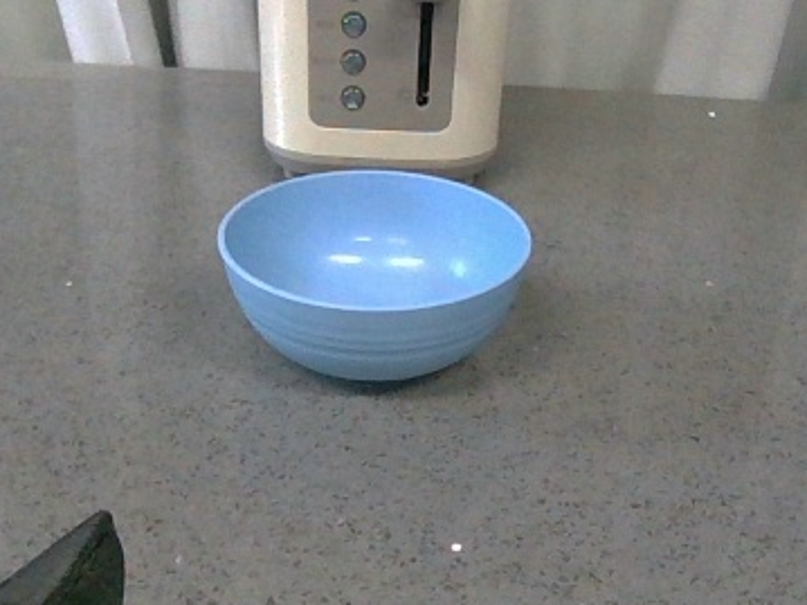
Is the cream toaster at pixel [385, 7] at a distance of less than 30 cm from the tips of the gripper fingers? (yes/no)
No.
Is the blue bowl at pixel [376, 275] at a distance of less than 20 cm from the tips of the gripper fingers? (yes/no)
No.
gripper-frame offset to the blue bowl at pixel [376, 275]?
Left by 2.2 cm, down by 11.6 cm and forward by 32.5 cm.
